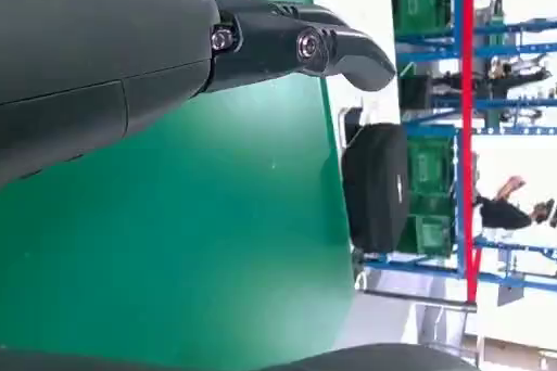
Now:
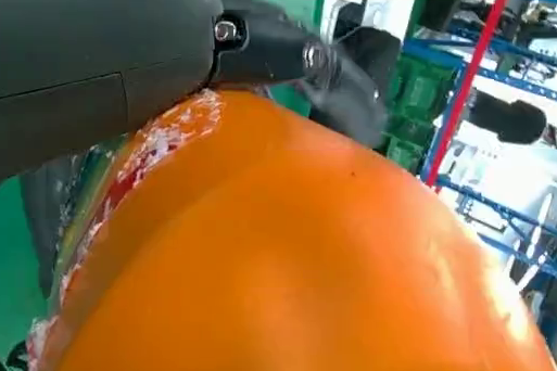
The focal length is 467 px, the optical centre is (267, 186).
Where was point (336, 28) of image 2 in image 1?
[345, 132]
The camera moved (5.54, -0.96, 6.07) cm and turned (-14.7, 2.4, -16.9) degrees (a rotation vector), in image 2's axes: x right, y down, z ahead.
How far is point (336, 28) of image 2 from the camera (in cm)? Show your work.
Match in image 1: (345, 132)
Lens distortion: small
Corrected for the turn = (345, 132) rotated by (14.7, -2.4, 16.9) degrees = (360, 31)
Parallax in x = 360 − 336 = 24 px
Pixels from centre = 360 − 267 = 93 px
Depth = (focal length × move right − pixels from centre × move ahead) ÷ parallax = (467 × 5.54 − 93 × 6.07) ÷ 24 = (2587.18 − 564.51) ÷ 24 = 2022.67 ÷ 24 = 84.3 cm
